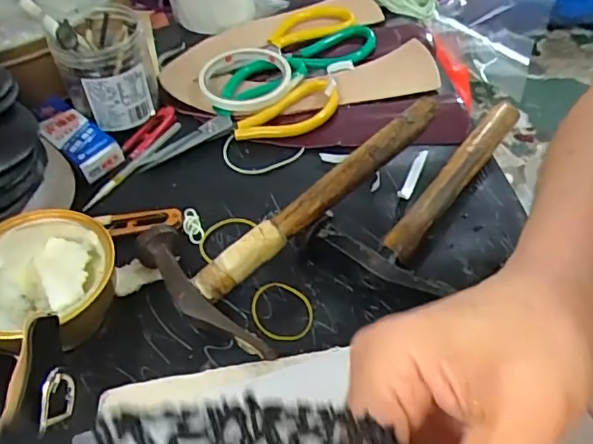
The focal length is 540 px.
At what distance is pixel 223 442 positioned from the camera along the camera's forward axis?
0.118 metres

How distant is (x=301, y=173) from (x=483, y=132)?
16.4cm

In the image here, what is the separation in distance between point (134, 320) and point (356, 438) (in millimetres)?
278

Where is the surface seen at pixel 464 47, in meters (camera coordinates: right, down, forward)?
(0.244, -0.254, 0.791)

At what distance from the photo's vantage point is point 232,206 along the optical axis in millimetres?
447

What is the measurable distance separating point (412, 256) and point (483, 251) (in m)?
0.055

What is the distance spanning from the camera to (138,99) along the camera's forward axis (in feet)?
1.606

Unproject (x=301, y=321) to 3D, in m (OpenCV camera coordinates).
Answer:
(0.004, 0.068, 0.370)

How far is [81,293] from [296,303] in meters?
0.143

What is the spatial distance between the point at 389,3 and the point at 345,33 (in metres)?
0.085

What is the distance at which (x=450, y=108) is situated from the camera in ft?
1.805

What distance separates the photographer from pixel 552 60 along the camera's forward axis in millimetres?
1945

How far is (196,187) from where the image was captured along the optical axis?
1.504 ft

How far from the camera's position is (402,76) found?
53.7cm

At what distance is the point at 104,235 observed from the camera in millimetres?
362

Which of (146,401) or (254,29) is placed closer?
(146,401)

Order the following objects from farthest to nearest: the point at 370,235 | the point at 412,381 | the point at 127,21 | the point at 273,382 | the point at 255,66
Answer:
the point at 255,66 → the point at 127,21 → the point at 370,235 → the point at 273,382 → the point at 412,381

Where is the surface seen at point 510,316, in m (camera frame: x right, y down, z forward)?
(0.067, 0.029, 0.170)

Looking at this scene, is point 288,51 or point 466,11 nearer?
point 288,51

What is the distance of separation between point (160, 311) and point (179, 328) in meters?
0.021

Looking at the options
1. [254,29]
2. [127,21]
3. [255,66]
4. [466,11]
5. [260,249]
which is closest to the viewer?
[260,249]

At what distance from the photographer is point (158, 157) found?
0.485 meters

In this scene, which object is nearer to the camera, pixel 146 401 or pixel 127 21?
pixel 146 401
